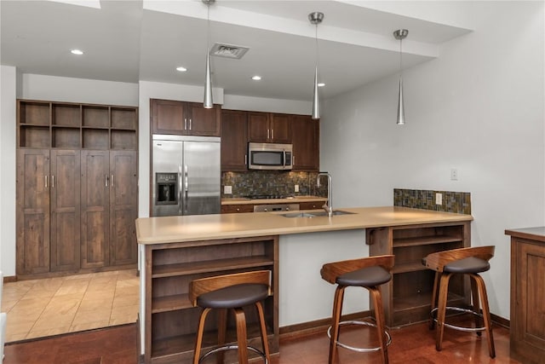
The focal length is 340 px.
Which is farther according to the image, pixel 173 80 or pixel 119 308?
pixel 173 80

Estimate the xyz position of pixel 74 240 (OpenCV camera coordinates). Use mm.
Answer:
(-2596, 770, 4453)

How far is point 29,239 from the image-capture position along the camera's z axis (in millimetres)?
4254

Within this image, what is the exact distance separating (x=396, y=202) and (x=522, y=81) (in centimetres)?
177

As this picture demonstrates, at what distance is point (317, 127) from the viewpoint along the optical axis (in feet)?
18.7

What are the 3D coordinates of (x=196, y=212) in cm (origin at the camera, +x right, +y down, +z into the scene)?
(-101, 40, 448)

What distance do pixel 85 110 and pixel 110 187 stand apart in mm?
1163

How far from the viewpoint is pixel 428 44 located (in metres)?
3.44

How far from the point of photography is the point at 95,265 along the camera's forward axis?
14.9ft

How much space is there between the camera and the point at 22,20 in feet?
9.50

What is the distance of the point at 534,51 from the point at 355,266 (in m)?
2.23

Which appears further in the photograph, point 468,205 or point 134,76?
point 134,76

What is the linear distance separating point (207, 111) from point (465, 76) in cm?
302

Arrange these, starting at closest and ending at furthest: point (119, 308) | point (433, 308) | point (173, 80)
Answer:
point (433, 308) < point (119, 308) < point (173, 80)

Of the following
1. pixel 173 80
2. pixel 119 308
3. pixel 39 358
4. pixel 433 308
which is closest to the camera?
pixel 39 358

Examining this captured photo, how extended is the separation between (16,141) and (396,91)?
4661mm

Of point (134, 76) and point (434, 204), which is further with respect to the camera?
point (134, 76)

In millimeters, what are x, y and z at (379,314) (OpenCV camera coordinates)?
(666, 822, 2115)

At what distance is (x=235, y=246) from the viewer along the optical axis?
2.54 m

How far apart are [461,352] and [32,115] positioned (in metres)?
5.39

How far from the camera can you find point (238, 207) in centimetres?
484

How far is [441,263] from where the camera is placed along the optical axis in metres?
2.39

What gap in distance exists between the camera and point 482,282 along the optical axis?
7.95ft
